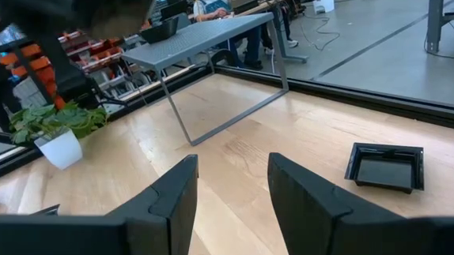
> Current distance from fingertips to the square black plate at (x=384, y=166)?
From the fingertips, the distance to the square black plate at (x=384, y=166) comes to 24.0 cm.
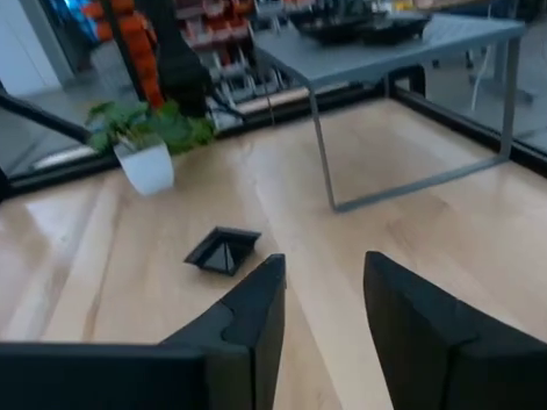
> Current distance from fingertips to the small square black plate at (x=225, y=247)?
From the fingertips, the distance to the small square black plate at (x=225, y=247) comes to 29.3 cm.
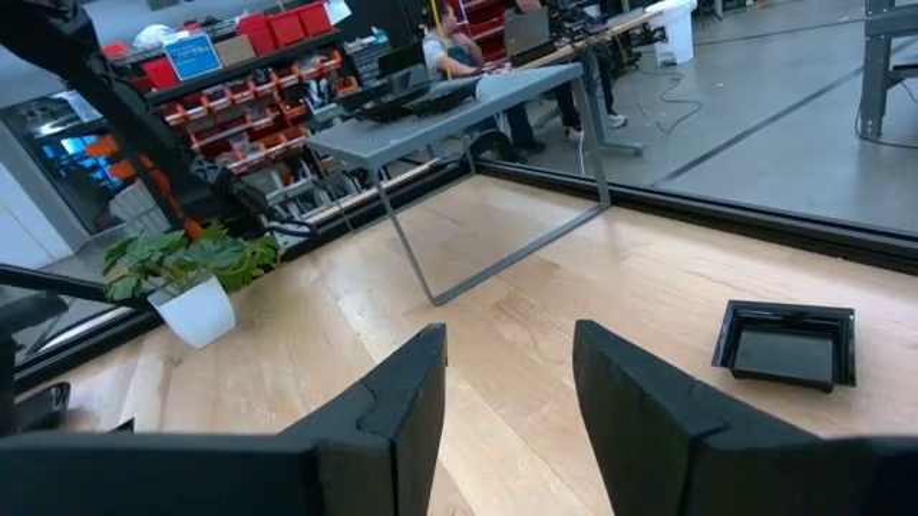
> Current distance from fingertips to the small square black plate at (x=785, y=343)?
From the fingertips, the distance to the small square black plate at (x=785, y=343) comes to 23.9 cm.
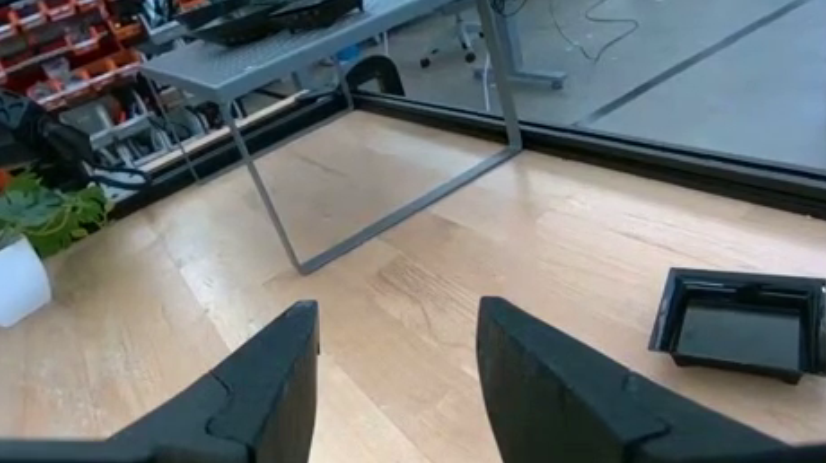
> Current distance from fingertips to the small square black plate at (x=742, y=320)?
From the fingertips, the distance to the small square black plate at (x=742, y=320) comes to 23.9 cm.
